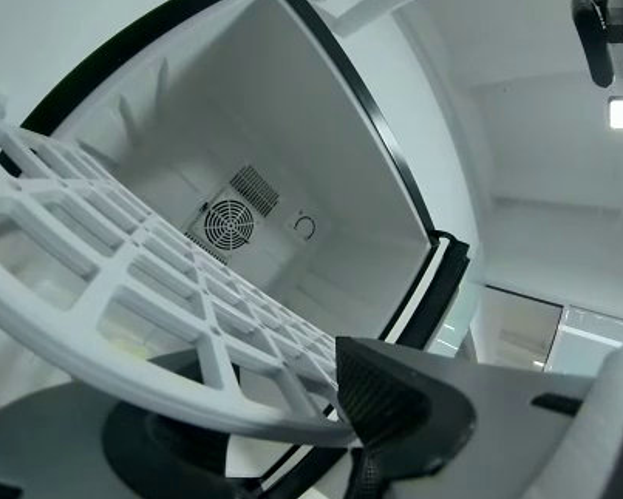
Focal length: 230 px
i need the depth for the spot at x=445, y=192
(in cm) No need to be exact. Write numbers in words. One hundred forty-five centimetres
Between the spot at x=98, y=42 and the spot at x=498, y=204, what's the distance? (in cm) No need to be exact. Write numbers in words. Three hundred thirty-three centimetres
the depth at the spot at x=475, y=278? (in cm) No need to be exact. Write numbers in words. Two hundred twelve centimetres
The spot at x=384, y=348 or the spot at x=152, y=329: which one is farther away from the camera? The spot at x=152, y=329
